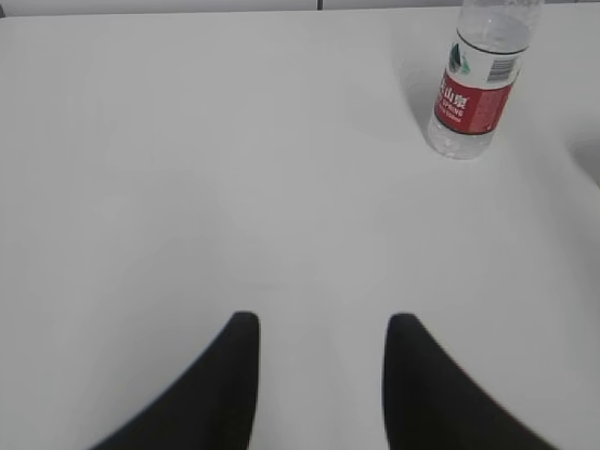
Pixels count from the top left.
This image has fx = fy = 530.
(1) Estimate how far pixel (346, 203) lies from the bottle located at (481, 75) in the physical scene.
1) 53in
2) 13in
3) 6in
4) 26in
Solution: 3) 6in
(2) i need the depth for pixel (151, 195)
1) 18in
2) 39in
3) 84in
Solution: 1) 18in
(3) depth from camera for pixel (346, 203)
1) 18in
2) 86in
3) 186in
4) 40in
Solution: 1) 18in
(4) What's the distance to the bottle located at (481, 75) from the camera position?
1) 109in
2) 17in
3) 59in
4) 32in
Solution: 2) 17in
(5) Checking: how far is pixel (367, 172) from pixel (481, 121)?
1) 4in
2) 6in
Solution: 1) 4in
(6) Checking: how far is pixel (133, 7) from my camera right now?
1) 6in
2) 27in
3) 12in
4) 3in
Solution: 2) 27in
